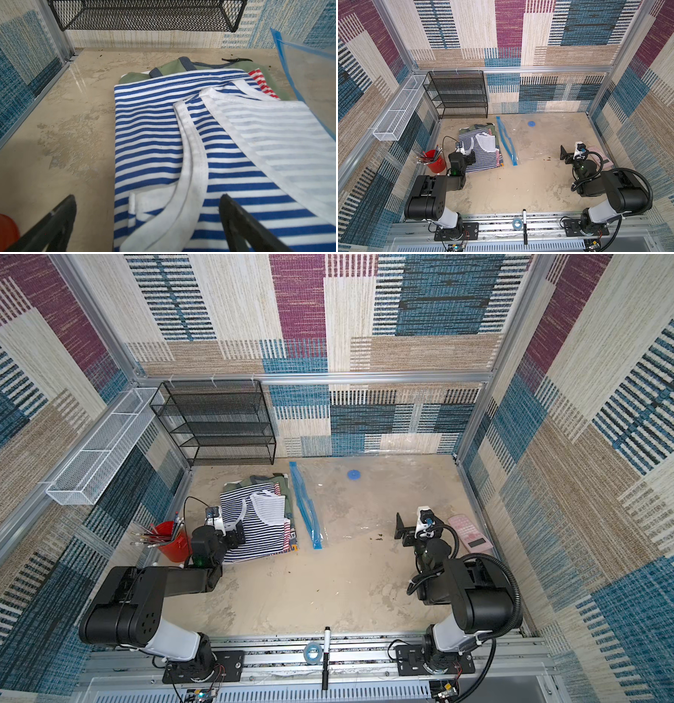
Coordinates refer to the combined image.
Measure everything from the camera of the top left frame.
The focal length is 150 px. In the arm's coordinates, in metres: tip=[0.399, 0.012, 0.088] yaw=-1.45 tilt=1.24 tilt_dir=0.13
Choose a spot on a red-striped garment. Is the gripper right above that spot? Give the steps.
Red-striped garment: at (260, 82)
Going straight down, the gripper lands at: (149, 210)
Error right in the image ~ 0.161 m
Error up in the image ~ 0.148 m
Image right, in the arm's axes = (cos(yaw), sin(yaw)) = (cos(-1.45), sin(-1.45)) = (0.121, -0.993)
Image up, in the arm's axes = (-sin(yaw), cos(yaw)) = (0.993, 0.121)
Move = error right * image right + error up * image up = 0.161 * (0.121, -0.993) + 0.148 * (0.993, 0.121) = (0.166, -0.142) m
Target = tip + move = (0.399, 0.012) + (0.166, -0.142) = (0.565, -0.130) m
Distance to move = sqrt(0.166**2 + (-0.142)**2) = 0.218 m
Lined up (within 0.02 m)? 0.218 >= 0.02, so no
